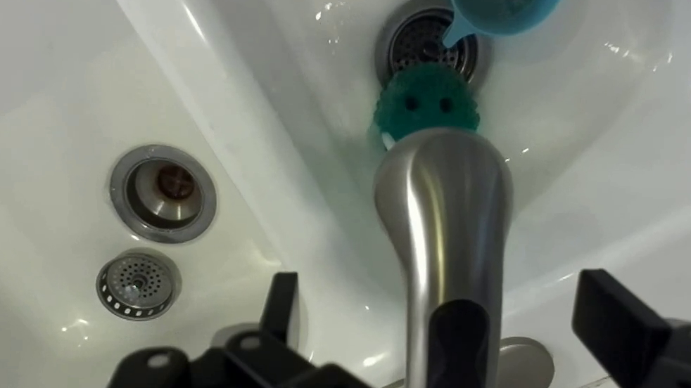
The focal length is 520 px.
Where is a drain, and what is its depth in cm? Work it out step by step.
Pixel: (408, 44)
Endpoints: (378, 39), (488, 42)
Apparent span = √((488 − 378)² + (42 − 39)²) = 110 px
True span ≈ 10.8 cm
Distance from the camera = focal length × true span ÷ apparent span = 520 × 10.8 ÷ 110 = 51.1 cm
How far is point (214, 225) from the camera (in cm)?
57.2
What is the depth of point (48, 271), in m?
0.58
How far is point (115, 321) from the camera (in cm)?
60.1
